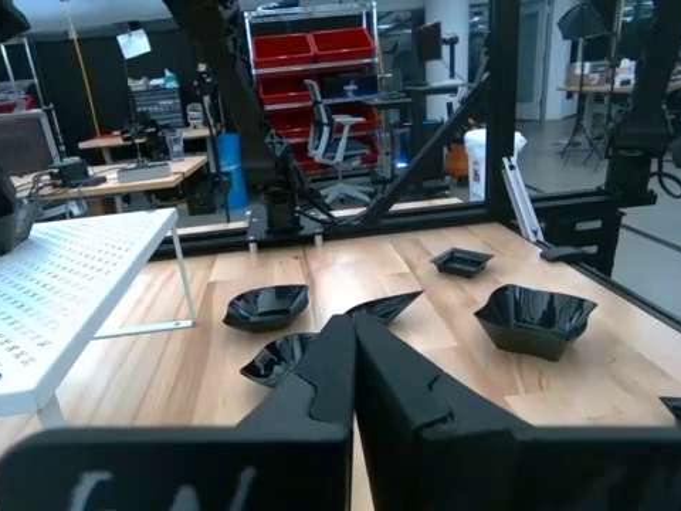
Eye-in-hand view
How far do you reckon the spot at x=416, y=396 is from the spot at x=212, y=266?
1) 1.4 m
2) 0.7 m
2
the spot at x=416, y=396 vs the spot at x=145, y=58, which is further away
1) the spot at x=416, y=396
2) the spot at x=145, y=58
2
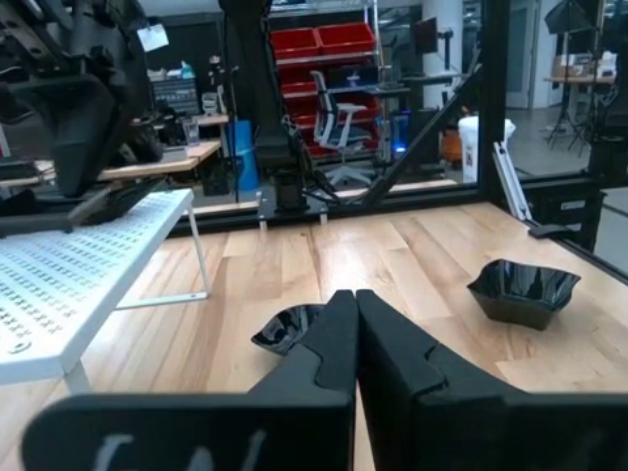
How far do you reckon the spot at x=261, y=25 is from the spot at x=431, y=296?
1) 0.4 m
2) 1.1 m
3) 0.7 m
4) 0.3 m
1
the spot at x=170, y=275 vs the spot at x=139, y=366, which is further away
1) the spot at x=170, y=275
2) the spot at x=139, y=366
1
